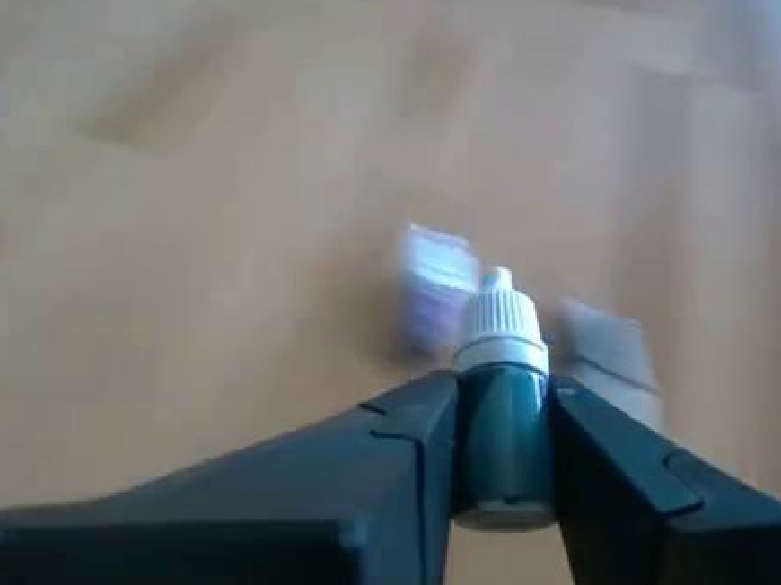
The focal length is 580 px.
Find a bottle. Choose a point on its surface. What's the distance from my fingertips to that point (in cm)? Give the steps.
Where the fingertips would meet: at (508, 396), depth ≈ 10.9 cm
Bottle: at (505, 487), depth ≈ 8.6 cm
Forward = object depth − fingertip depth = 8.6 − 10.9 = -2.3 cm
Right of the fingertips ≈ -0.3 cm
Down from the fingertips ≈ 1.0 cm
Straight-line distance = √(forward² + right² + down²) = √((-2.3)² + (-0.3)² + 1.0²) = 2.5 cm
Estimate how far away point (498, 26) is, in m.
0.28
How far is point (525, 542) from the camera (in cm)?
15.7
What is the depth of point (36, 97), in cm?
21.9
